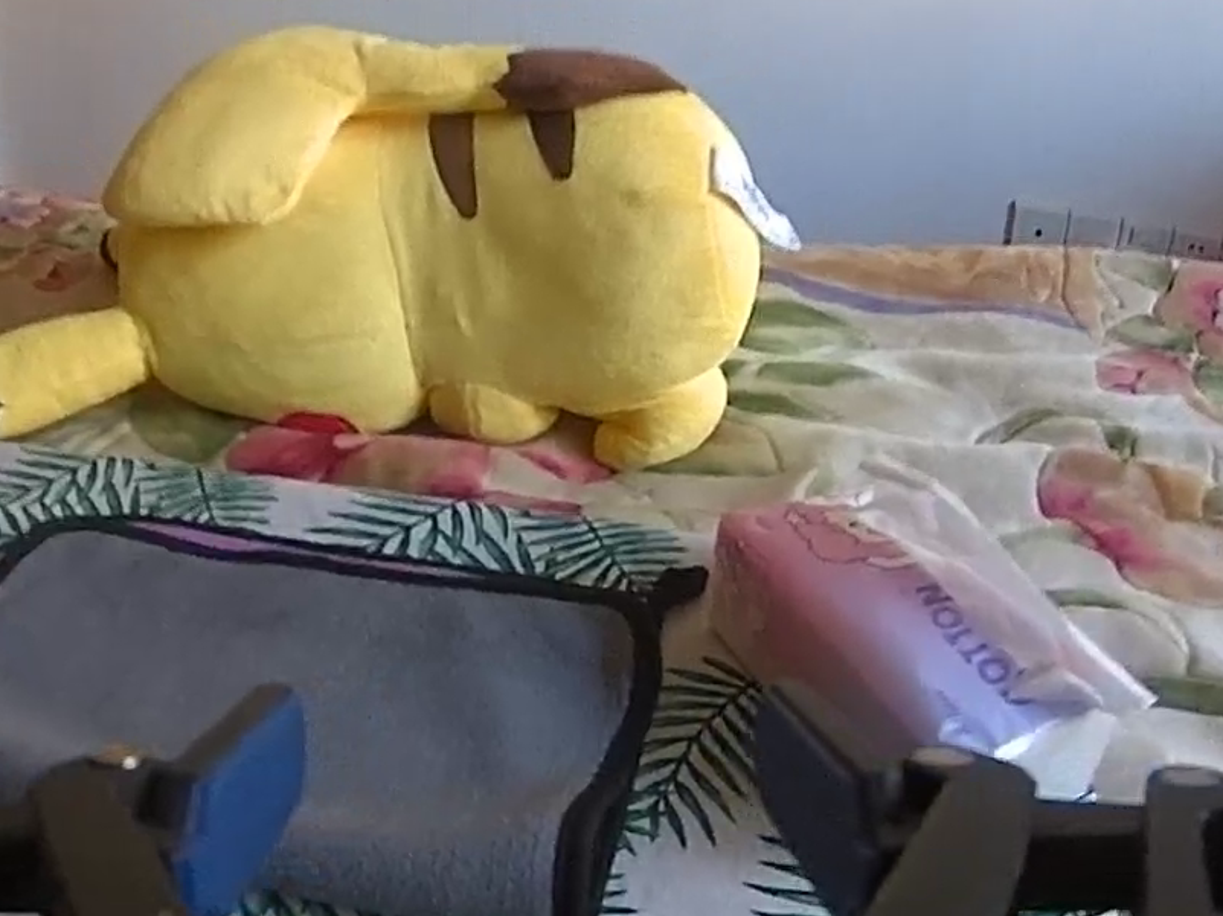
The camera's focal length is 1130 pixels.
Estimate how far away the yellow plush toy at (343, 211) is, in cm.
64.2
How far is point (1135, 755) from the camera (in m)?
0.403
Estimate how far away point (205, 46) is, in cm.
165.8
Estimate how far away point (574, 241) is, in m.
0.580
